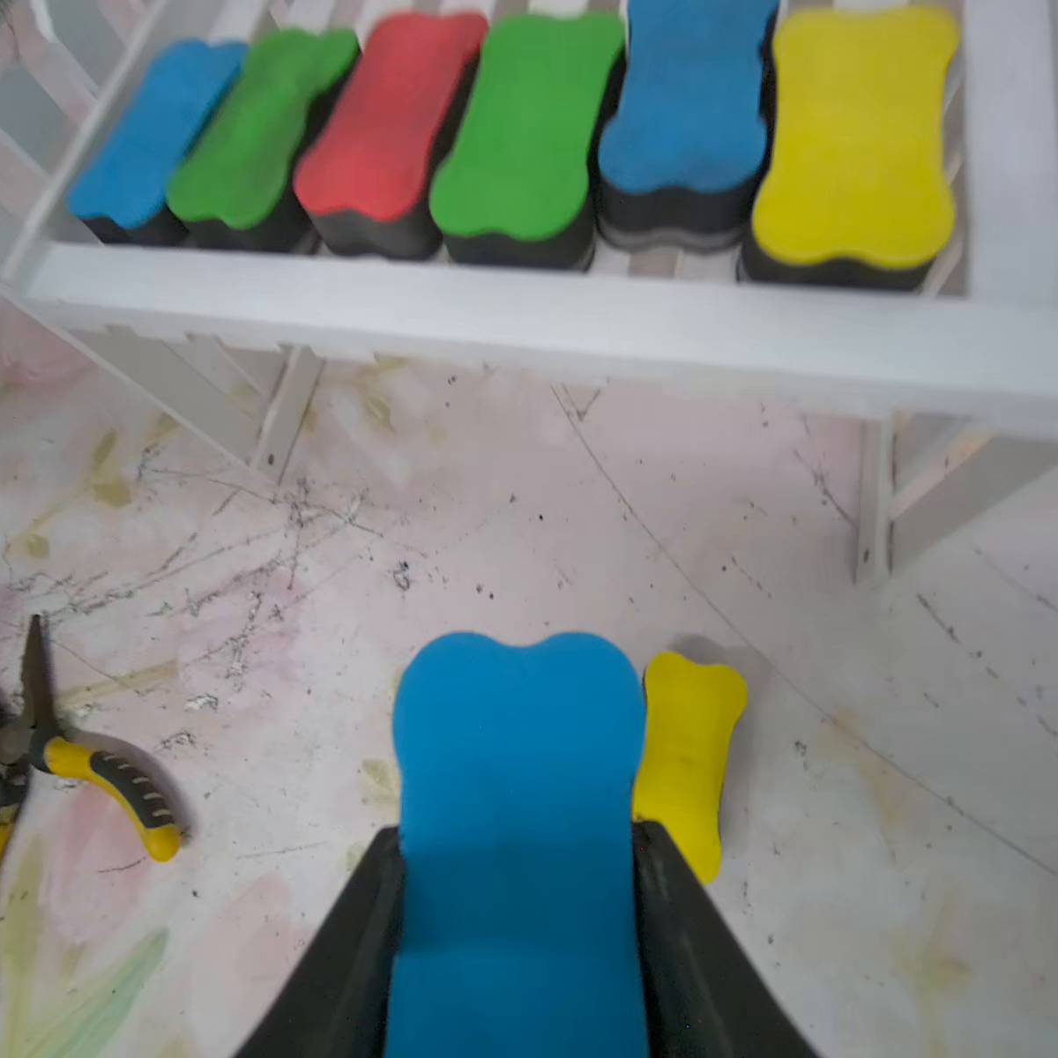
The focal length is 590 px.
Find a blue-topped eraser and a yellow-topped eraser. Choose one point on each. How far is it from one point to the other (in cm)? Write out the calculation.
Blue-topped eraser: at (682, 148), depth ~ 13.5 cm
Yellow-topped eraser: at (853, 200), depth ~ 12.2 cm
Difference in the image plane ~ 3.6 cm
Depth difference = 13.5 - 12.2 = 1.3 cm
Distance = sqrt(difference in the image plane**2 + depth difference**2) = sqrt(3.6**2 + 1.3**2) = 3.8 cm
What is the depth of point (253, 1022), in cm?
23.4
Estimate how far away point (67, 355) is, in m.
0.376
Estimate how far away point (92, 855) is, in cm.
26.8
